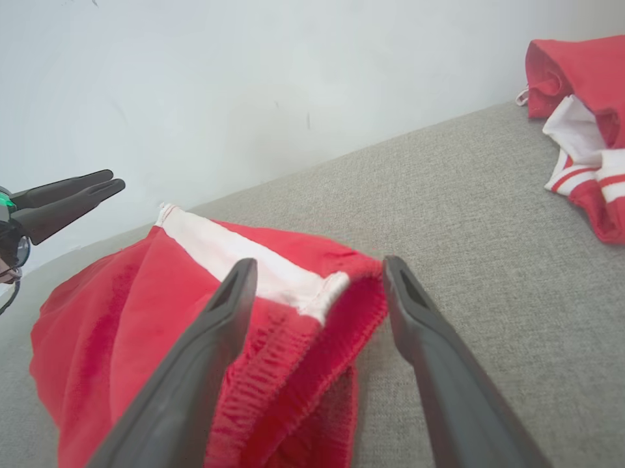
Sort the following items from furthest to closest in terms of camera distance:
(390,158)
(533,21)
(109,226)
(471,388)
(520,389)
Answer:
(109,226), (533,21), (390,158), (520,389), (471,388)

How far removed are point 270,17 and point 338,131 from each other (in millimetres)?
164

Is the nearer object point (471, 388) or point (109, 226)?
point (471, 388)

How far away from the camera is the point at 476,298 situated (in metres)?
0.138

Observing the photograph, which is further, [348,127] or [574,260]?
[348,127]

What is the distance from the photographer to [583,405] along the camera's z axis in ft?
0.306

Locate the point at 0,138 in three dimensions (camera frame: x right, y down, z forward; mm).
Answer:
(-554, -171, 590)

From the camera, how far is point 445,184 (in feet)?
0.698

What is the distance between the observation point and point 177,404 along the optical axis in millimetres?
59

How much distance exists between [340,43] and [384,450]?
0.447 metres

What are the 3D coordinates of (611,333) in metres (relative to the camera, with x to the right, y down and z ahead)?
(0.108, 0.036, 0.105)

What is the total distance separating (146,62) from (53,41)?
14.0cm

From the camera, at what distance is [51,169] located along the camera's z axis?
61.5cm

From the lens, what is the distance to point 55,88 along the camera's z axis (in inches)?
20.50

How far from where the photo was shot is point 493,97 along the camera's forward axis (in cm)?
42.1

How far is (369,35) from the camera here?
1.344 ft

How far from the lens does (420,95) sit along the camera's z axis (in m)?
0.438

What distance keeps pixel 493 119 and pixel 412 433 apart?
25.6cm

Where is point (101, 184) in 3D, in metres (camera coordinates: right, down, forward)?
(-0.186, -0.044, 0.294)

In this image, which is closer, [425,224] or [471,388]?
[471,388]

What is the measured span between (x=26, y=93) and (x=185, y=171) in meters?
0.269

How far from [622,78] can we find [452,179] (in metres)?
0.104

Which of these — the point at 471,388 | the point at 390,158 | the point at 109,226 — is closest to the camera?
the point at 471,388
